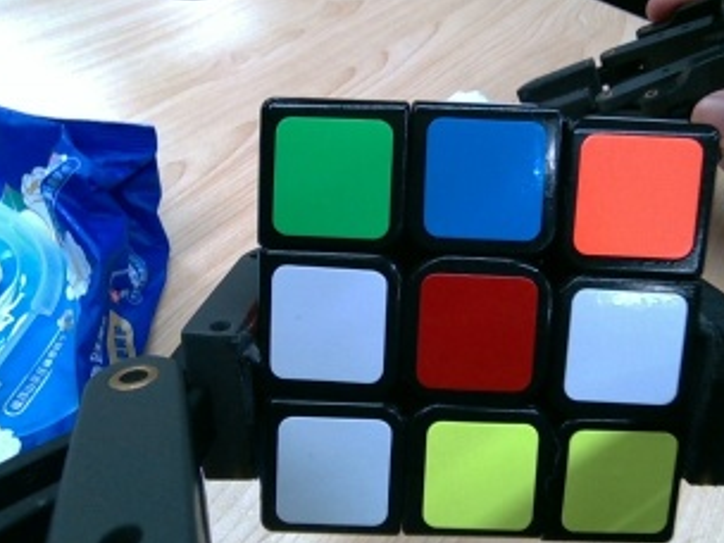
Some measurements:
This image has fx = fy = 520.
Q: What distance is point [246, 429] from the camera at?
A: about 7.5cm
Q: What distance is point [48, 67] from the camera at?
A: about 32.0cm
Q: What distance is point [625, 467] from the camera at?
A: about 7.0cm
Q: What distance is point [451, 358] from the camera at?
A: about 7.1cm
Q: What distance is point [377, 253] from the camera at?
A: about 7.1cm
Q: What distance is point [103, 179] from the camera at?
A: about 19.6cm
